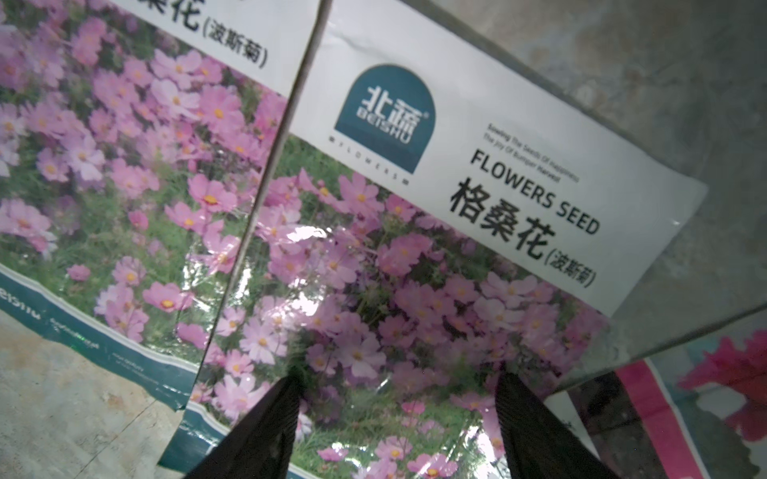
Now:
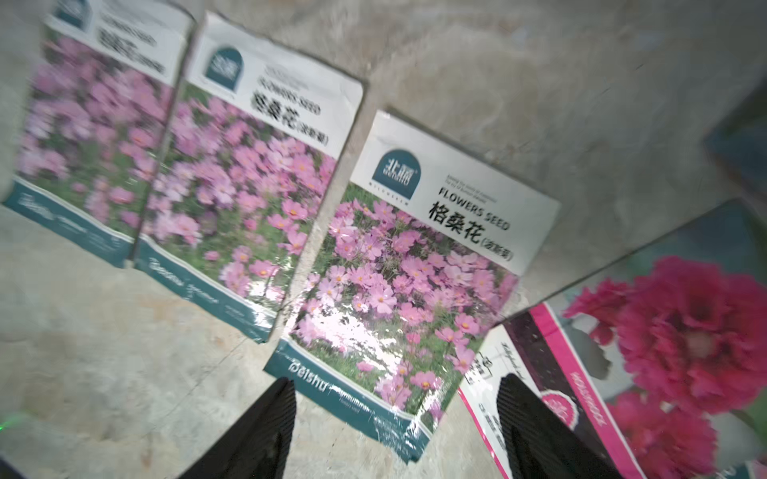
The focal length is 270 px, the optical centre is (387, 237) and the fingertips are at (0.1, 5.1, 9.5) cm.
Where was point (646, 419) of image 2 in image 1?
out of view
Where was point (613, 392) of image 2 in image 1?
out of view
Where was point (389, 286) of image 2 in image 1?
[372, 335]
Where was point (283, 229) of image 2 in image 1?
[194, 229]
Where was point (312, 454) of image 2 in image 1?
out of view
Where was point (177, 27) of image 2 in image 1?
out of view
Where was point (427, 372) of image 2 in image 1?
[435, 454]
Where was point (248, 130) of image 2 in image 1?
[110, 36]
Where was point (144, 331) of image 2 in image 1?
[3, 381]
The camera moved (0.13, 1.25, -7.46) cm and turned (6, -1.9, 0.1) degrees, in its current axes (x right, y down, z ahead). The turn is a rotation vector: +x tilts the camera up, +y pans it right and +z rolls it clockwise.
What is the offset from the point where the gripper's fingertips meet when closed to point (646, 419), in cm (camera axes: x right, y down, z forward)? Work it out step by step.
Match in image 1: out of view, so can't triangulate
Depth ≈ 14.9 cm
Right of the camera ≈ 14.3 cm
Down from the camera ≈ 9.5 cm
From the fingertips = (right, down, depth) - fingertips = (14.3, 9.5, 14.9) - (0.1, 5.1, 9.5) = (14.2, 4.4, 5.4) cm
Between the fingers? no
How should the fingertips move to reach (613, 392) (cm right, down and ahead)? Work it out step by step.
Match in image 1: out of view, so can't triangulate
Depth ≈ 15.1 cm
Right of the camera ≈ 12.6 cm
Down from the camera ≈ 8.2 cm
From the fingertips = (right, down, depth) - fingertips = (12.6, 8.2, 15.1) - (0.1, 5.1, 9.5) = (12.5, 3.1, 5.6) cm
Between the fingers? no
